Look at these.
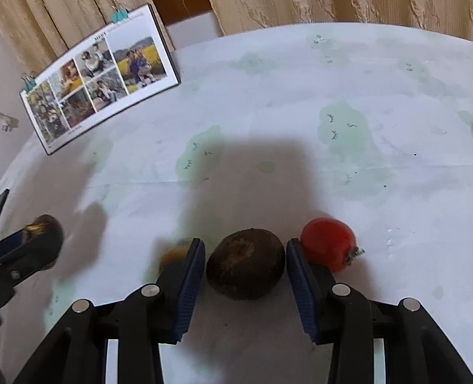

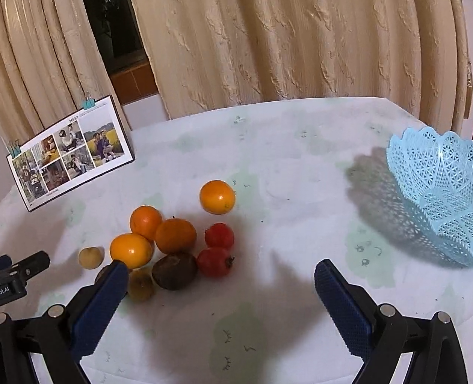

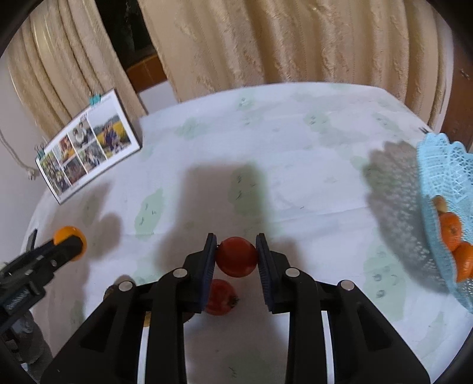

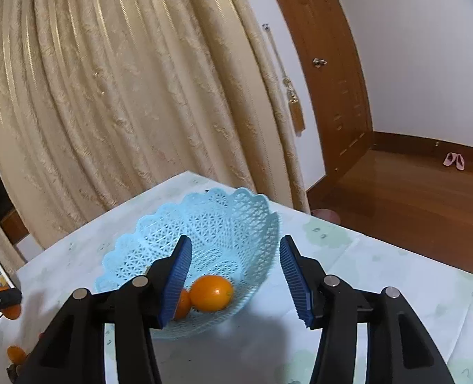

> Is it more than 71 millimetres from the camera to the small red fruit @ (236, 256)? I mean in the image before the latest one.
yep
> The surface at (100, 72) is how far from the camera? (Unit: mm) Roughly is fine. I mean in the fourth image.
It's about 495 millimetres away.
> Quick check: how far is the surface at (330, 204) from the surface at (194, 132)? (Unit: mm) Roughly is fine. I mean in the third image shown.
roughly 243 millimetres
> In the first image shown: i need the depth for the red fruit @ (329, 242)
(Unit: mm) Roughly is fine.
Roughly 103 millimetres from the viewpoint.
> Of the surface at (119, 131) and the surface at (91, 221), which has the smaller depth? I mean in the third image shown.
The surface at (91, 221) is closest.
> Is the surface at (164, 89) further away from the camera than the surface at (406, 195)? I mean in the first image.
yep
